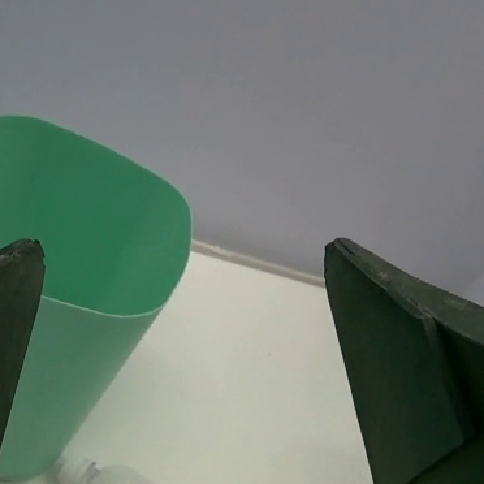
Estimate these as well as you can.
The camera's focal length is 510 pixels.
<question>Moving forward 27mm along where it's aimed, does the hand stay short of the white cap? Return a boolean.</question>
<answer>false</answer>
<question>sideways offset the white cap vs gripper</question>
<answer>left: 118mm</answer>
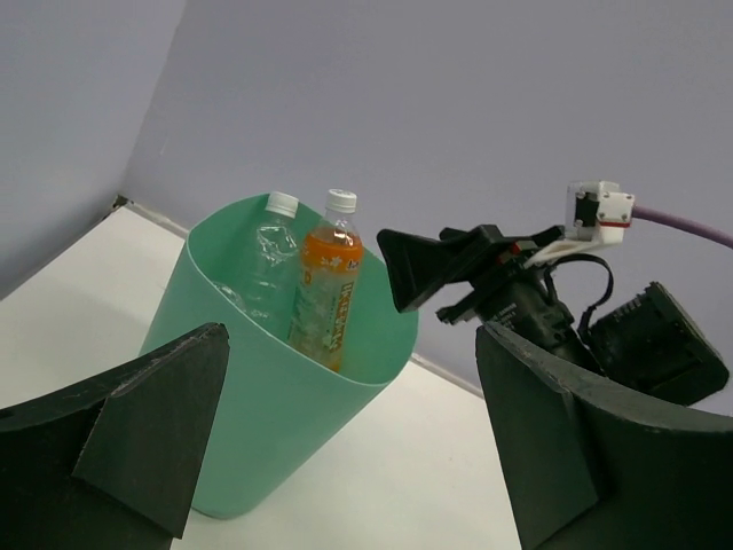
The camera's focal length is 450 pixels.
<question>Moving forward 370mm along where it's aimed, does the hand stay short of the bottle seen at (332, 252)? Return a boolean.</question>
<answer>false</answer>
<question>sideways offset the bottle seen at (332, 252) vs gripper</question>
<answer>left: 29mm</answer>
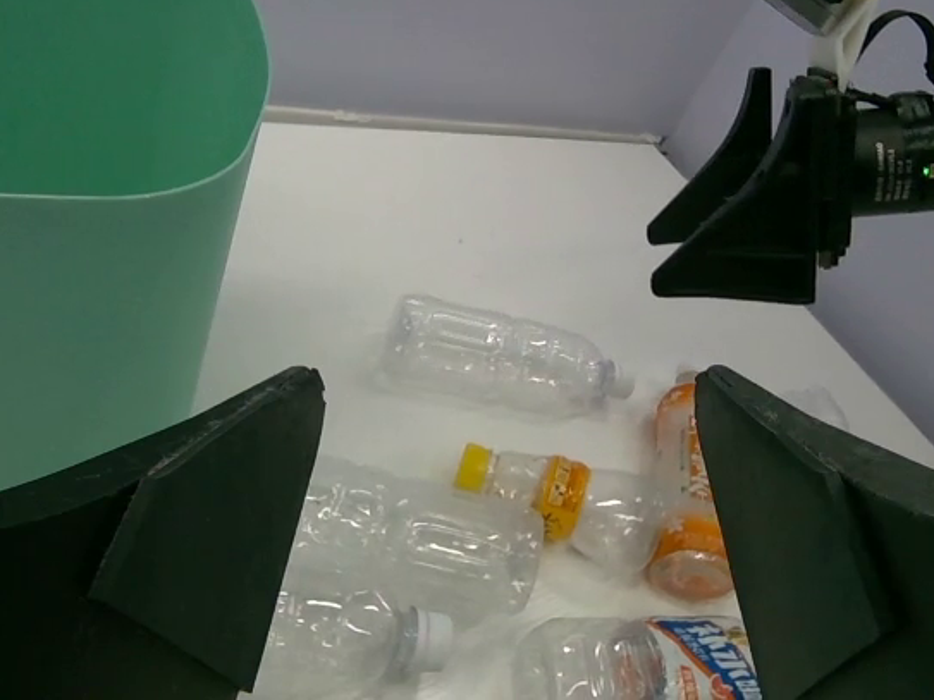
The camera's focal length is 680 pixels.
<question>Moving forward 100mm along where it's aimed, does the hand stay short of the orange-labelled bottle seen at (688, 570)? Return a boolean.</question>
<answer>false</answer>
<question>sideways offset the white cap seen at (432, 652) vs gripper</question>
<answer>left: 50mm</answer>
